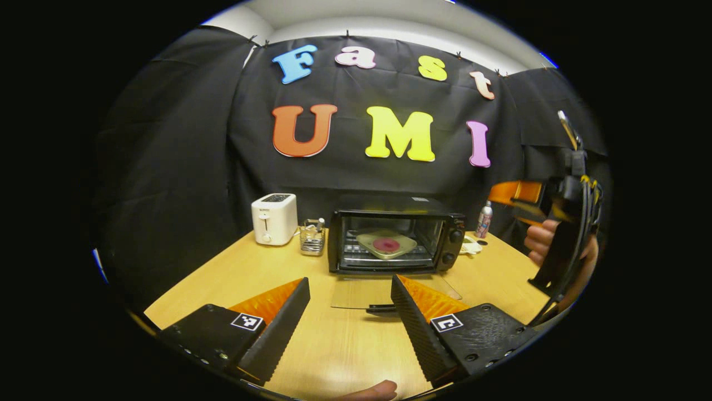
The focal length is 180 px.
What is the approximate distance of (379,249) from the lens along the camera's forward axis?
470mm

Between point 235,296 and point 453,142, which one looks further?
point 453,142

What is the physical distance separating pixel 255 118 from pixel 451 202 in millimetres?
1144

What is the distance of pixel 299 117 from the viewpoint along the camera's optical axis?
0.735m

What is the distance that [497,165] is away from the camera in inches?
31.73

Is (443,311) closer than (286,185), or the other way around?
(443,311)

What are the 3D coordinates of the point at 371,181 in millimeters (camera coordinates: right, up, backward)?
(78, 118, -823)

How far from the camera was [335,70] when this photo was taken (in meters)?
0.678

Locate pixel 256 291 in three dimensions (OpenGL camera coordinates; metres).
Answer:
(-0.230, -0.231, -0.320)

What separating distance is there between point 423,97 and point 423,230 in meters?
0.790

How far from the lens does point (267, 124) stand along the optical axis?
0.720 m

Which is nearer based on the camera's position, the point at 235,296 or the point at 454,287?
the point at 235,296

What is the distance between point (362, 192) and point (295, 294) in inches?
29.13

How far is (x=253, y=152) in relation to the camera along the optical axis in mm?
746

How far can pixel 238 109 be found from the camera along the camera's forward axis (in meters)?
0.661

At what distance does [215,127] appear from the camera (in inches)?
22.91

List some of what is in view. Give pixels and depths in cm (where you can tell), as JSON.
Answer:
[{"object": "light wooden table", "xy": [222, 284], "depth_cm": 31.1}, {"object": "small clear glass holder", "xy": [312, 236]}, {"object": "black electric oven", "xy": [396, 234], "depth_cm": 55.2}, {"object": "white toaster", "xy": [273, 219], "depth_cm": 51.7}]

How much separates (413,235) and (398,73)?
3.089ft
